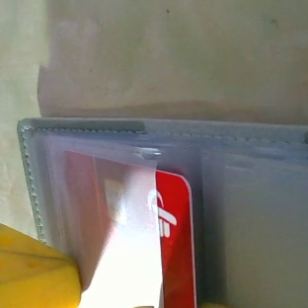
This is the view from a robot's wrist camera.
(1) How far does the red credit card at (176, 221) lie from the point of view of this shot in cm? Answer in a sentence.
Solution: The range from the camera to the red credit card at (176, 221) is 8.7 cm.
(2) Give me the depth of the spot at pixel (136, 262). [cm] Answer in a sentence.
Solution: The range from the camera to the spot at pixel (136, 262) is 11.8 cm.
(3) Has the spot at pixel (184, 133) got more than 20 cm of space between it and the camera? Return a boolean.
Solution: false
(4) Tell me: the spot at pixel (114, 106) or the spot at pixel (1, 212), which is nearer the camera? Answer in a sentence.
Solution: Comparing the spot at pixel (114, 106) with the spot at pixel (1, 212), the nearer to the camera is the spot at pixel (114, 106).
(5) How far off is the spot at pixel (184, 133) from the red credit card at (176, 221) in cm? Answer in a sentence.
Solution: The distance from the red credit card at (176, 221) to the spot at pixel (184, 133) is 2.1 cm.
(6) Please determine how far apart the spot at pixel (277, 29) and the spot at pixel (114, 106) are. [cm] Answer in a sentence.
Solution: From the spot at pixel (277, 29) to the spot at pixel (114, 106) it is 5.1 cm.
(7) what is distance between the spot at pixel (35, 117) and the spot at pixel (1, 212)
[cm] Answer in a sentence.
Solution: The distance of the spot at pixel (35, 117) from the spot at pixel (1, 212) is about 6.6 cm.
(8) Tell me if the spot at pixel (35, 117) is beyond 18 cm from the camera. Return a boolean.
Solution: false
